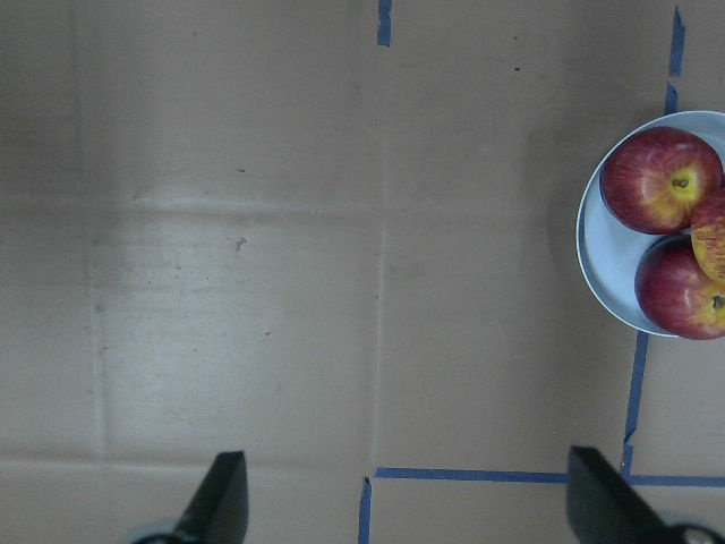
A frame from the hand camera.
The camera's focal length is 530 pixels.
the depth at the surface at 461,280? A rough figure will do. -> 45 centimeters
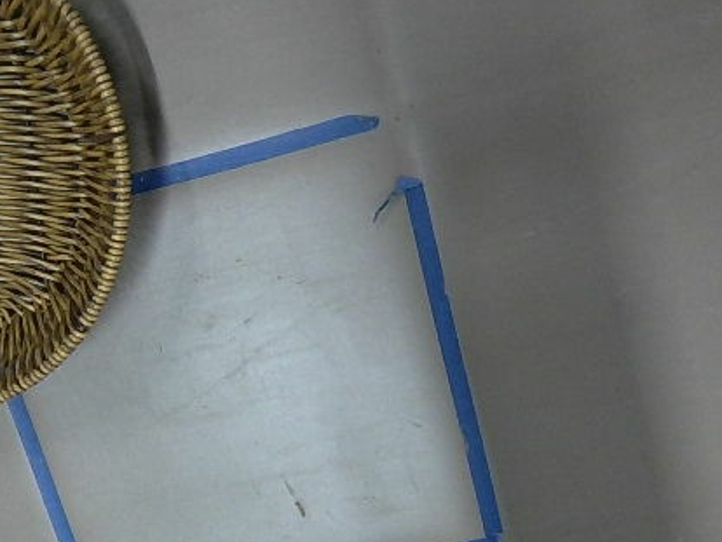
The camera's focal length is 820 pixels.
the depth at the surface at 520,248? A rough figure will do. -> 41 centimeters
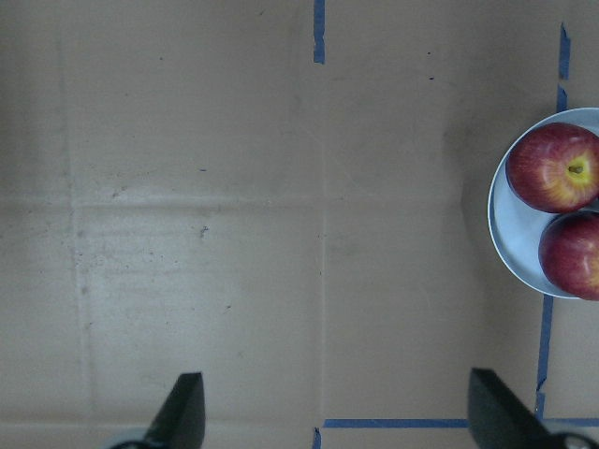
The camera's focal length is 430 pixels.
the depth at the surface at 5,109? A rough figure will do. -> 42 centimeters
